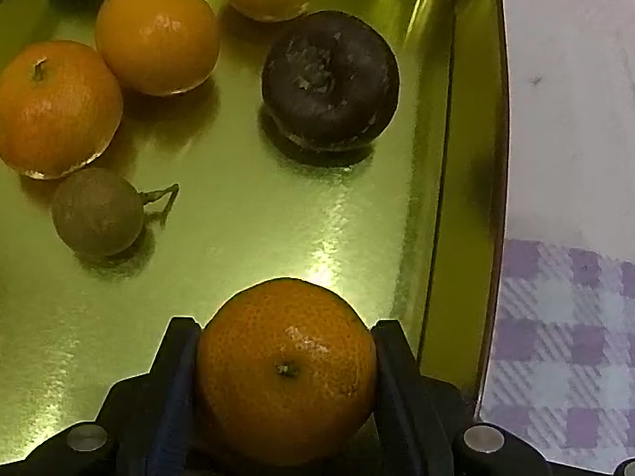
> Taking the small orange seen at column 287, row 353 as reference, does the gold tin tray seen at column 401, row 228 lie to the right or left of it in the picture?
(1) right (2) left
(1) right
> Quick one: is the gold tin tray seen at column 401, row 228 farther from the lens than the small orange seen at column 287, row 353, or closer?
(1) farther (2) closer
(1) farther
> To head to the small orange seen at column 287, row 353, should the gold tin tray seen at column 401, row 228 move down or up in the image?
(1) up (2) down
(2) down
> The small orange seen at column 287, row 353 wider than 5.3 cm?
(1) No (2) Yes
(1) No
